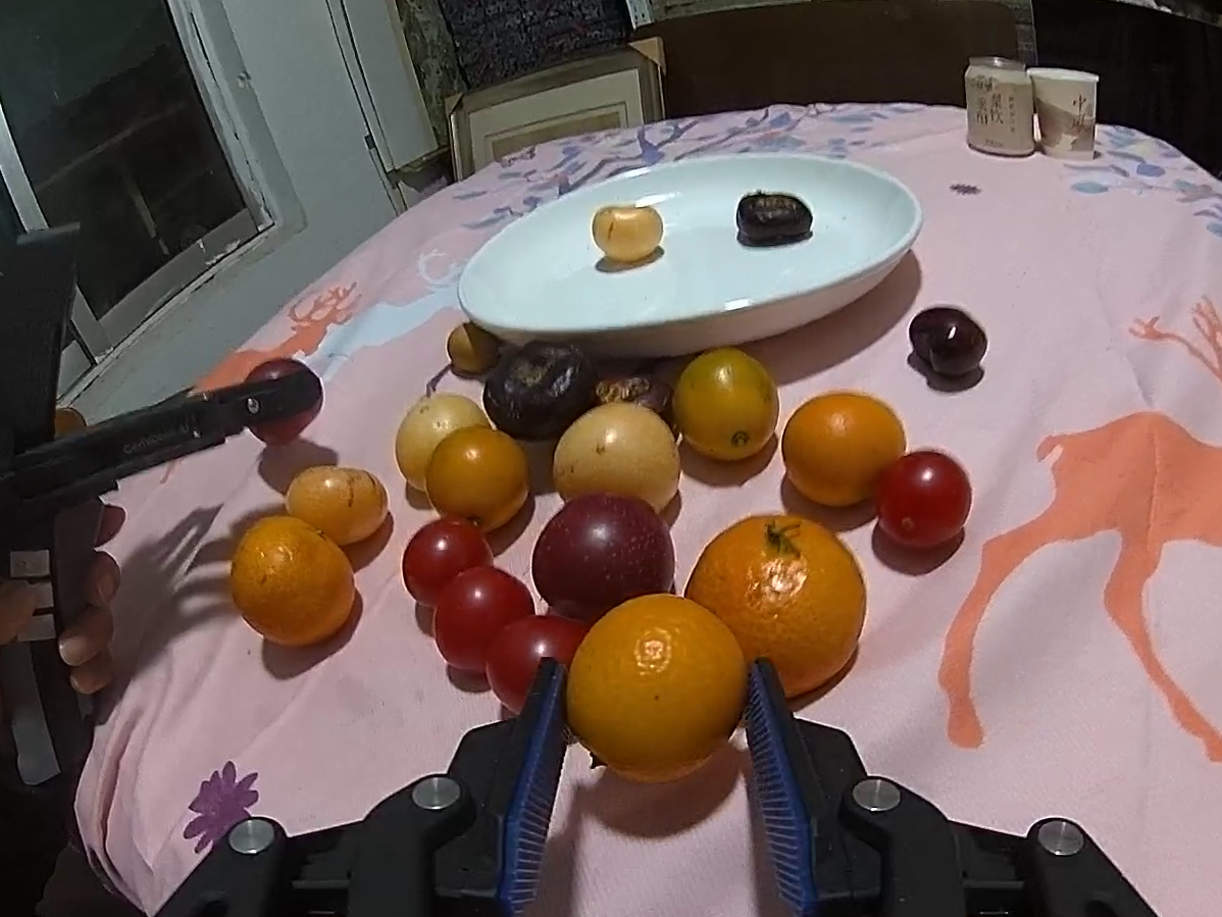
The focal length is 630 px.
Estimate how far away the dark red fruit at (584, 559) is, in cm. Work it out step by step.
Actual size ≈ 3.9 cm
Edge pixels: (534, 580), (665, 527)
Apparent size = √((665 − 534)² + (580 − 527)²) = 141 px
Distance from the camera = focal length × actual size / apparent size = 630 × 3.9 / 141 = 17.4 cm
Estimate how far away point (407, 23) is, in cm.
125.2
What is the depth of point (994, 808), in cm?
11.7
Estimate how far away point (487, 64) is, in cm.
142.6
